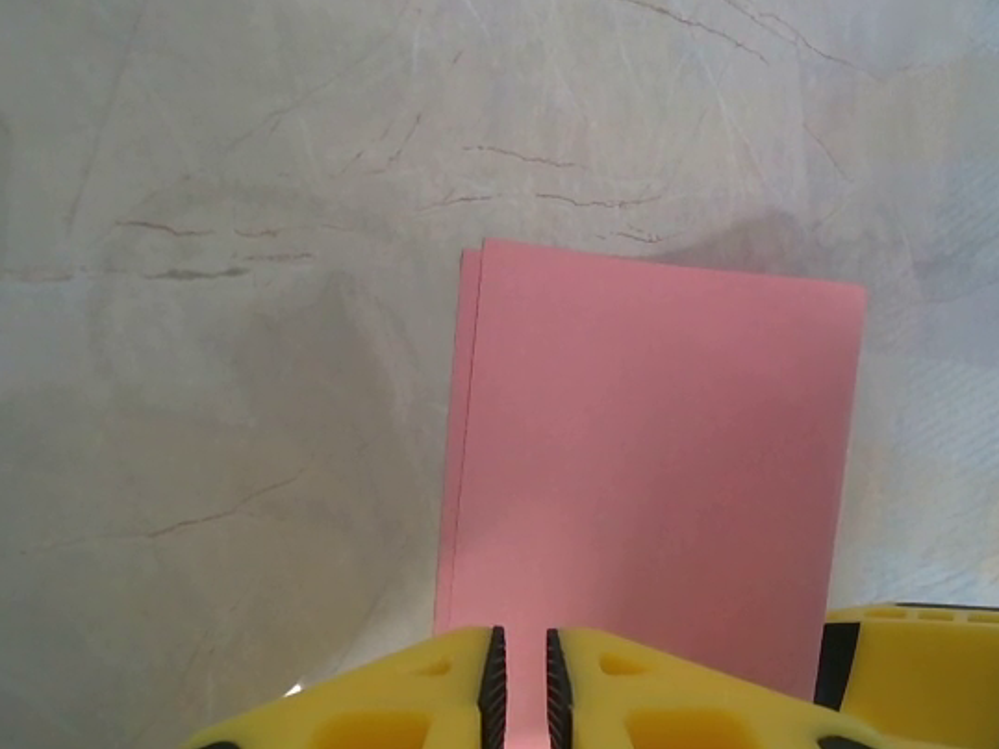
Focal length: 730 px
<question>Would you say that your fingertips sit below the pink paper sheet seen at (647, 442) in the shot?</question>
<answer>yes</answer>
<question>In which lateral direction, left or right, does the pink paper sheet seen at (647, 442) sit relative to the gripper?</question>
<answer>right</answer>
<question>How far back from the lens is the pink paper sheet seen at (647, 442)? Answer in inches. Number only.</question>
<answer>5</answer>
